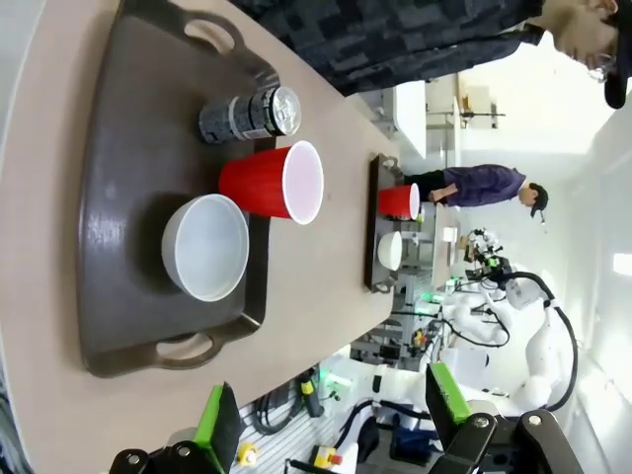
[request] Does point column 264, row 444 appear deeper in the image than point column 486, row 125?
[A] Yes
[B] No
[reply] B
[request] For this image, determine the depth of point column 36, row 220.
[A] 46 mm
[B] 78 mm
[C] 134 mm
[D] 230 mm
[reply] D
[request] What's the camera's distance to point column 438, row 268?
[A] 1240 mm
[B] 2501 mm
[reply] B
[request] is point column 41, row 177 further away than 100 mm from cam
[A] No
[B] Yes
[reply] B
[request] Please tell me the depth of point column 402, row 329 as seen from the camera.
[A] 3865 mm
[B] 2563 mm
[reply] B
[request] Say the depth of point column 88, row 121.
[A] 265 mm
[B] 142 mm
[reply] A
